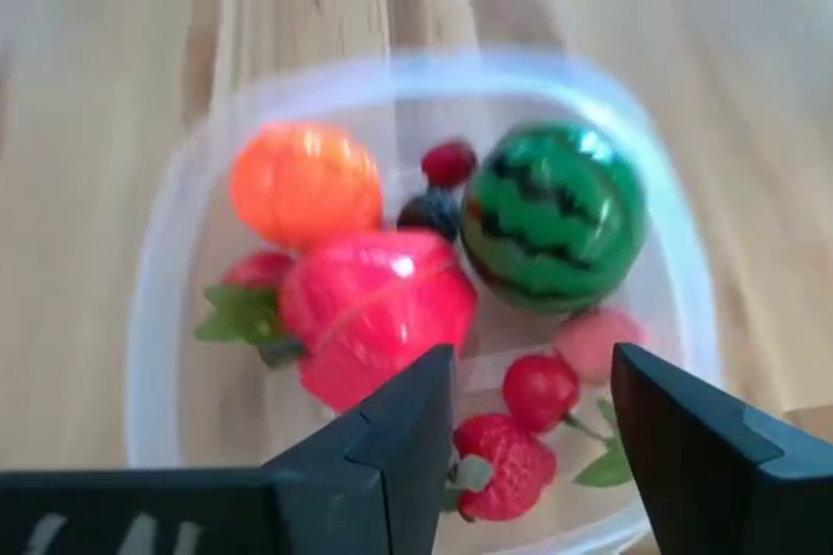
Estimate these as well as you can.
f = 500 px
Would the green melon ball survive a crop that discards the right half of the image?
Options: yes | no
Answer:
no
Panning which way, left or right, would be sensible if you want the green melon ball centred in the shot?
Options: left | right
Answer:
right
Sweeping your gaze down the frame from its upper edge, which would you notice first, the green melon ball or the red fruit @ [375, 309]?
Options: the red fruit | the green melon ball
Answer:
the green melon ball
